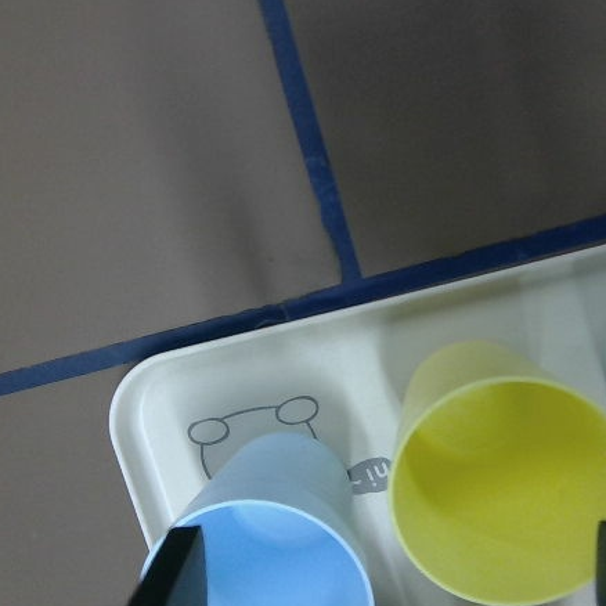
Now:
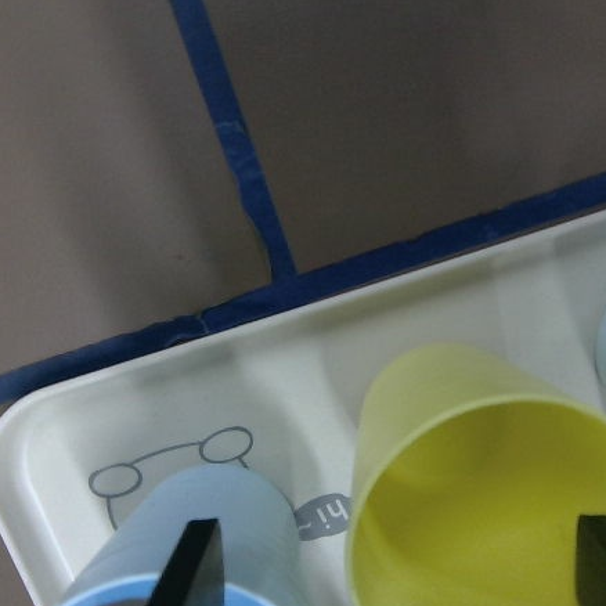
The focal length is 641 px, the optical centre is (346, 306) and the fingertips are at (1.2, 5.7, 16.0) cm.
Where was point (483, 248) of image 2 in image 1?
[514, 266]
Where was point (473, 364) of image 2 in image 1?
[494, 358]
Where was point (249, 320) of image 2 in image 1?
[321, 311]
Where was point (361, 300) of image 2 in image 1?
[411, 302]
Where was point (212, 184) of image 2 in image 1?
[299, 204]
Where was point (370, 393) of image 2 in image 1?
[414, 376]
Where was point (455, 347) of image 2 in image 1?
[486, 345]
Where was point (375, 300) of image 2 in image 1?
[421, 303]
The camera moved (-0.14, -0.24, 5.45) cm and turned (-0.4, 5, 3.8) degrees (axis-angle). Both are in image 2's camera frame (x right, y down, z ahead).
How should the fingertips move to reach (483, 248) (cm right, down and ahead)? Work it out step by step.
In image 1: (514, 266)
Lens distortion: small
With the camera's turn undone = (514, 266) rotated by (0.4, -5, -3.8) degrees = (452, 253)
Parallax in x = 452 - 483 = -31 px
Pixels from centre = 452 - 346 = 106 px
Depth = (focal length * move right - pixels from centre * move ahead) / parallax = (641 * (-0.14) - 106 * 5.45) / (-31) = (-89.74 - 577.7) / (-31) = -667.44 / (-31) = 21.5 cm
Right of the camera = (x - centre x) * depth / focal length = (483 - 346) * 21.5 / 641 = 4.6 cm
Down from the camera = (y - centre y) * depth / focal length = (248 - 306) * 21.5 / 641 = -1.9 cm
From the fingertips = (right, down, depth) - fingertips = (4.6, -1.9, 21.5) - (1.2, 5.7, 16.0) = (3.4, -7.6, 5.5) cm
Is that point where the fingertips would close? no
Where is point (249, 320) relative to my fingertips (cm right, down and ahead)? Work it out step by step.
In image 1: (321, 311)
Lens distortion: small
With the camera's turn undone = (321, 311) rotated by (0.4, -5, -3.8) degrees = (265, 310)
Parallax in x = 265 - 249 = 16 px
Pixels from centre = 265 - 346 = -81 px
Depth = (focal length * move right - pixels from centre * move ahead) / parallax = (641 * (-0.14) - (-81) * 5.45) / 16 = (-89.74 - (-441.45)) / 16 = 351.71 / 16 = 22.0 cm
Right of the camera = (x - centre x) * depth / focal length = (249 - 346) * 22.0 / 641 = -3.3 cm
Down from the camera = (y - centre y) * depth / focal length = (320 - 306) * 22.0 / 641 = 0.5 cm
From the fingertips = (right, down, depth) - fingertips = (-3.3, 0.5, 22.0) - (1.2, 5.7, 16.0) = (-4.5, -5.2, 6.0) cm
Is that point where the fingertips would close? no
